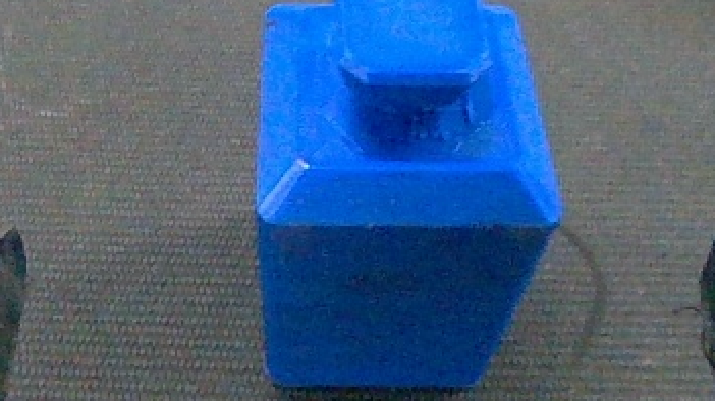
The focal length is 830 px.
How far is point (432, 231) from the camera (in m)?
0.116
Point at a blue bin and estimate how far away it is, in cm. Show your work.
Position in the image: (406, 188)
Endpoints: (257, 179), (555, 179)
Span in the image = 555 - 257 = 298 px
Physical span: about 4.2 cm
Distance = focal length * physical span / span in the image = 830 * 4.2 / 298 = 11.7 cm
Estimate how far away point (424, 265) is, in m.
0.123
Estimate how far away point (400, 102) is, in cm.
11.1
